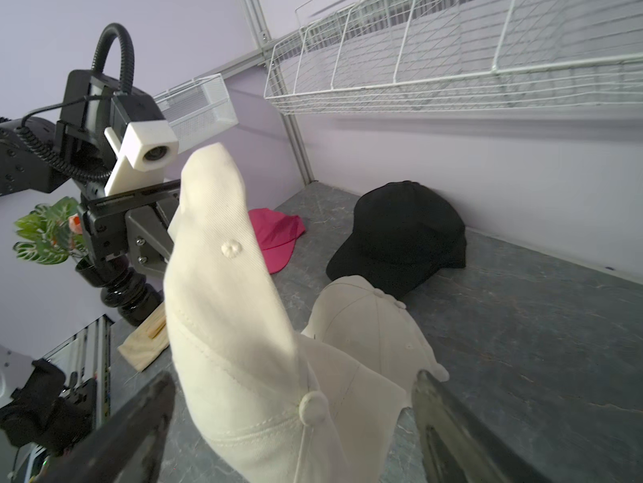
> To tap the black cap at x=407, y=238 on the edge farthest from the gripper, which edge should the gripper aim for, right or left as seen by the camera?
right
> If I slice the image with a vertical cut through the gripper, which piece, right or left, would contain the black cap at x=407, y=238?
right
